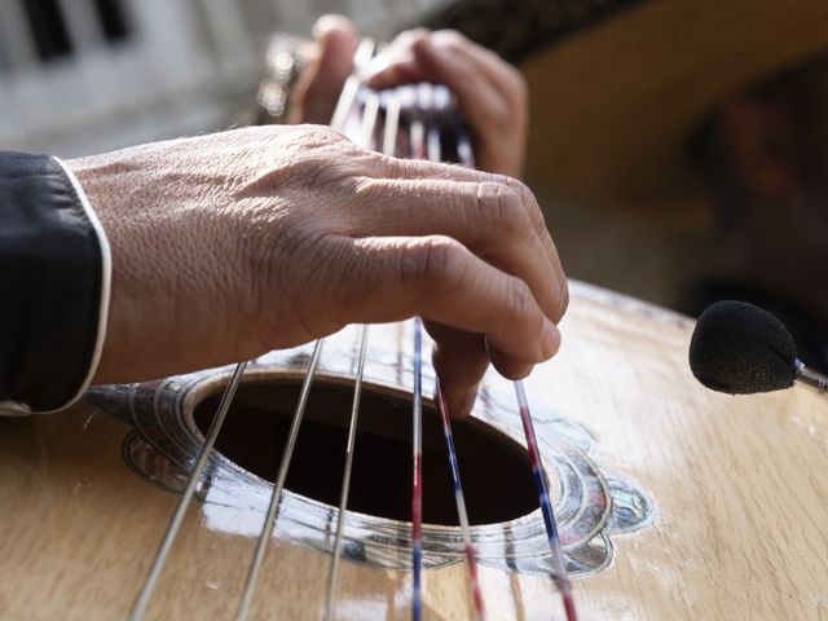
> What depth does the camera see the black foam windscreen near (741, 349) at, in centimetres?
49.2 cm
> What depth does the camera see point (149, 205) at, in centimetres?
47.5 cm
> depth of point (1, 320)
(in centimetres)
44.3 cm
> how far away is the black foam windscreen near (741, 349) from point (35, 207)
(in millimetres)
198 mm
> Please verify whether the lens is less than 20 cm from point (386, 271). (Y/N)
N
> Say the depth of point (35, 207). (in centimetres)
45.6 cm
